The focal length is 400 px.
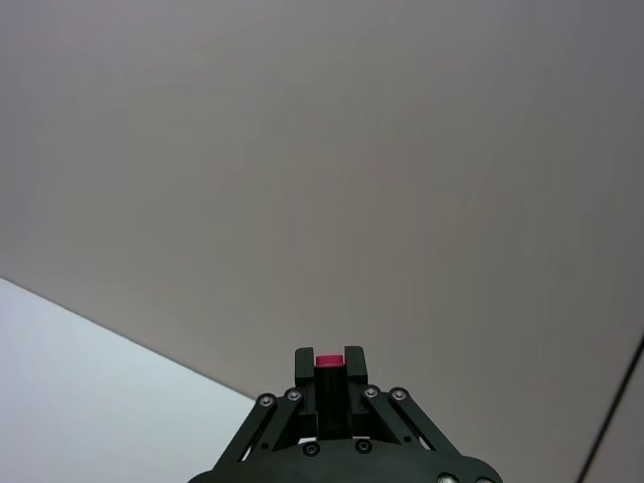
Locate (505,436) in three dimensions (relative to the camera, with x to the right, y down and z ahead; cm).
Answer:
(16.1, 16.7, 33.8)

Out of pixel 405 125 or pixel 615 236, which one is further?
pixel 405 125

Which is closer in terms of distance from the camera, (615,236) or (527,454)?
(615,236)

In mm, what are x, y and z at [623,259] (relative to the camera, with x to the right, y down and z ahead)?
(204, 11, 264)

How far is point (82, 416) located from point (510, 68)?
20.23 inches

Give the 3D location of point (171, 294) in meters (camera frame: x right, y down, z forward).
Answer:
(-0.183, 0.065, 0.490)

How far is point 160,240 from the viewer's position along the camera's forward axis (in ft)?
1.555

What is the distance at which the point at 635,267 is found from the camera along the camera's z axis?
26.2cm

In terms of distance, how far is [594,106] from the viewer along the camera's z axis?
0.822 feet

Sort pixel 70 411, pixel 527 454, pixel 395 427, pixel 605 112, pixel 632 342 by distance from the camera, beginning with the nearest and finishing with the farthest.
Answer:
pixel 395 427
pixel 605 112
pixel 632 342
pixel 527 454
pixel 70 411

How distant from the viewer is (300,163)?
0.362 metres

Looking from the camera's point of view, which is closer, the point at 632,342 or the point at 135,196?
the point at 632,342

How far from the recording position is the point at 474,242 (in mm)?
308

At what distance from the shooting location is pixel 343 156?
34.1 cm

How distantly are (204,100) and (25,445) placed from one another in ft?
1.247

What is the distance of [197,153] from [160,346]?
0.889 feet

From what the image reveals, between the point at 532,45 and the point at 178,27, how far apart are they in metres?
0.312

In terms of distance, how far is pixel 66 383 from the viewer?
460 millimetres

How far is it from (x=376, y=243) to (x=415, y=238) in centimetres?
3.4

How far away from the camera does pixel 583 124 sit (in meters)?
0.255

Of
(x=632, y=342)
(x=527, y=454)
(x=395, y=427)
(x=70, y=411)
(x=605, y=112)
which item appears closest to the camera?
(x=395, y=427)

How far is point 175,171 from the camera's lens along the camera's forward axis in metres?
0.433

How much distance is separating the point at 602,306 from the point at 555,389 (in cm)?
7.8
